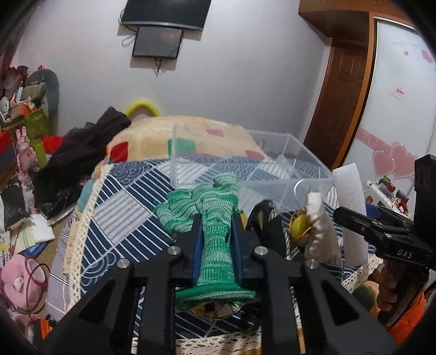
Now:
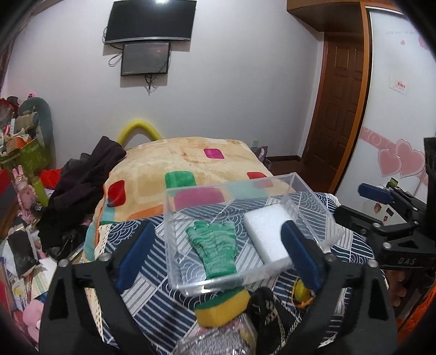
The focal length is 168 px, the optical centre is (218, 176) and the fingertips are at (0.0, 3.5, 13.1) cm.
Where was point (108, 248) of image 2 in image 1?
[109, 179]
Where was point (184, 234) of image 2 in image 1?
[184, 173]
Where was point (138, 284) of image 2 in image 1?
[133, 209]
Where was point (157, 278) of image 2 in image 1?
[153, 204]
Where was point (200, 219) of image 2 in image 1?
[201, 163]
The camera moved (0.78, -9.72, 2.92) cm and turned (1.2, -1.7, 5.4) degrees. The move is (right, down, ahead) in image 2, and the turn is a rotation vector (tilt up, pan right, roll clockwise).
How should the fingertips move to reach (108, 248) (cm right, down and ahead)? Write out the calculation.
Match in image 1: (109, 179)
Lens distortion: too large to triangulate
Depth ≈ 22.7 cm
Right of the camera ≈ -19.2 cm
Down from the camera ≈ 12.5 cm
From the fingertips = (right, down, depth) - fingertips = (-19.2, 12.5, 22.7) - (0.0, 3.5, 13.1) = (-19.2, 9.0, 9.6) cm
Between the fingers? no
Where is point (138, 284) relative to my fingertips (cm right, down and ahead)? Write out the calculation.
Match in image 1: (133, 209)
Lens distortion: too large to triangulate
Depth ≈ 19.1 cm
Right of the camera ≈ -11.9 cm
Down from the camera ≈ 16.0 cm
From the fingertips = (right, down, depth) - fingertips = (-11.9, 16.0, 19.1) - (0.0, 3.5, 13.1) = (-11.9, 12.5, 6.0) cm
Between the fingers? no
